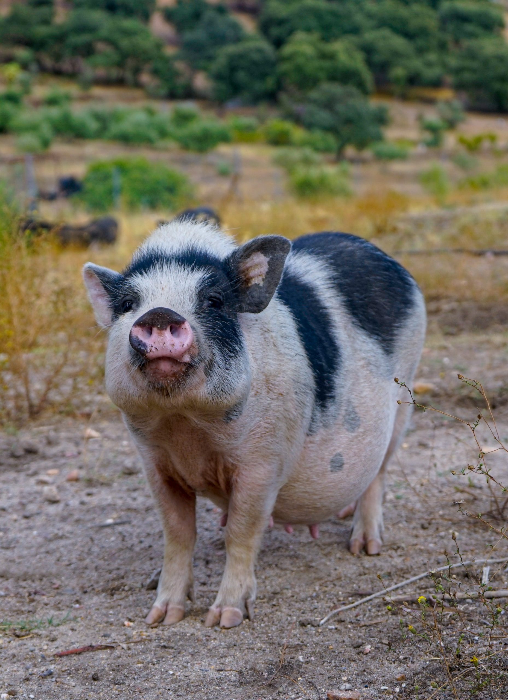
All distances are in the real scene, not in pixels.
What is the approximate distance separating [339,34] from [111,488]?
80.3 m

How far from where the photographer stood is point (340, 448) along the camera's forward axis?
3598 millimetres

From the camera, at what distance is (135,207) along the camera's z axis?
24750 mm

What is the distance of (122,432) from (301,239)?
2.44 meters

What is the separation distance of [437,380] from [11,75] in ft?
191

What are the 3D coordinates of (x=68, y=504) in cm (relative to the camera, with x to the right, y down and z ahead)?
(-111, 93, 482)

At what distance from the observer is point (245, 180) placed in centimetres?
3475

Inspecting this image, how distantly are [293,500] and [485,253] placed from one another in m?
8.16

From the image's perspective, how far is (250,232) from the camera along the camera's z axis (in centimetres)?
1311

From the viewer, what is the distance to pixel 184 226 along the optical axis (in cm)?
337

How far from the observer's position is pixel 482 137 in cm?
5050

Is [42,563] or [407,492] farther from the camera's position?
[407,492]

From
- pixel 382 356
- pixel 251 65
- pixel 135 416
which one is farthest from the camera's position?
pixel 251 65

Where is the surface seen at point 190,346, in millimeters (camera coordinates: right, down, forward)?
(-214, -12, 2723)

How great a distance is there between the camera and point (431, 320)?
852 centimetres

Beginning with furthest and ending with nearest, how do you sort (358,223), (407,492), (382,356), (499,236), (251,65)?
(251,65), (358,223), (499,236), (407,492), (382,356)

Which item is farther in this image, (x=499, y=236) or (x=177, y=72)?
(x=177, y=72)

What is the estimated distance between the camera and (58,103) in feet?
182

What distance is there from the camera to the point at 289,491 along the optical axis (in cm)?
354

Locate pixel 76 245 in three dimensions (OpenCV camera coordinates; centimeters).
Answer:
(-293, -173, 1327)

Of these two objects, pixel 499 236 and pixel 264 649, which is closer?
pixel 264 649

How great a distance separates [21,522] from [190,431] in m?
1.95

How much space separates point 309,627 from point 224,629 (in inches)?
14.2
